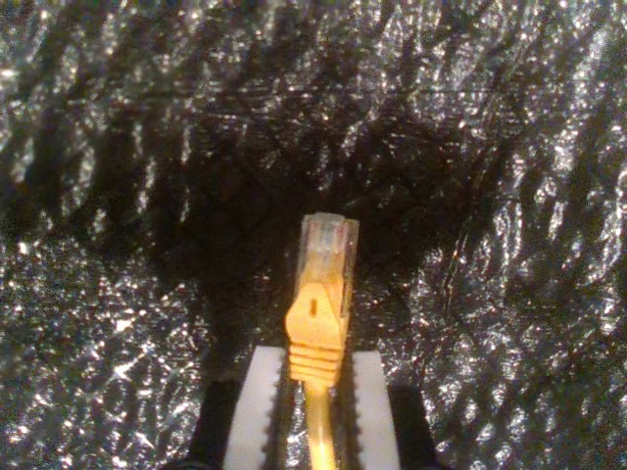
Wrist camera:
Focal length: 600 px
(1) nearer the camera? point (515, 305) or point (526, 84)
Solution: Closer: point (526, 84)
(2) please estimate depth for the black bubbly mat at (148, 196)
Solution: 0.124 metres, roughly.
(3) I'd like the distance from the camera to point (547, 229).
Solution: Maybe 0.138 metres.
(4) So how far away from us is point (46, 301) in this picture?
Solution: I'd say 0.130 metres.
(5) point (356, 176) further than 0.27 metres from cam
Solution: no
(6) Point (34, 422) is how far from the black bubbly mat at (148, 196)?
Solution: Approximately 0.064 metres.
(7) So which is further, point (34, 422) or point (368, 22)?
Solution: Point (34, 422) is further away.
